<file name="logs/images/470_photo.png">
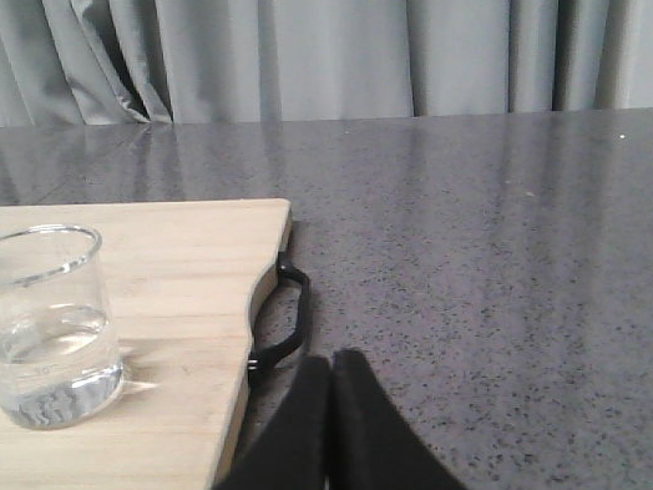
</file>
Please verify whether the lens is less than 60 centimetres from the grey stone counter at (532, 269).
yes
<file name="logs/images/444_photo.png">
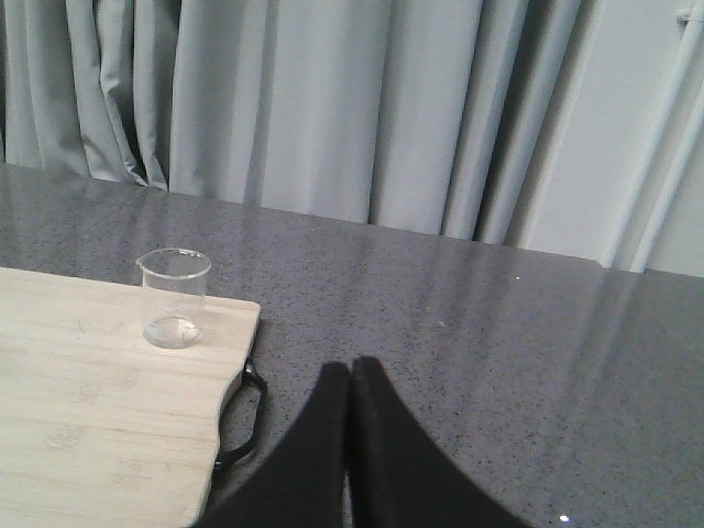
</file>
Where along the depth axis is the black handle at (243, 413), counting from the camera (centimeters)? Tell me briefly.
Roughly 37.5 centimetres.
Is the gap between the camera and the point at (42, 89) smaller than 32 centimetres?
no
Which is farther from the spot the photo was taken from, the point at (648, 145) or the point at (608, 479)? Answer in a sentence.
The point at (648, 145) is more distant.
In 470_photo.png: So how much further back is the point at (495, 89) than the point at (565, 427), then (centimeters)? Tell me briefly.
Looks like 46.5 centimetres.
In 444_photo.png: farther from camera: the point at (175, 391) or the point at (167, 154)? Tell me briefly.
Farther: the point at (167, 154)
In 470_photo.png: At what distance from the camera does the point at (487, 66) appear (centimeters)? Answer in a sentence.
The camera is 69.2 centimetres from the point at (487, 66).
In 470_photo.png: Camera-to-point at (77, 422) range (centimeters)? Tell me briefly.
About 22.8 centimetres from the camera.
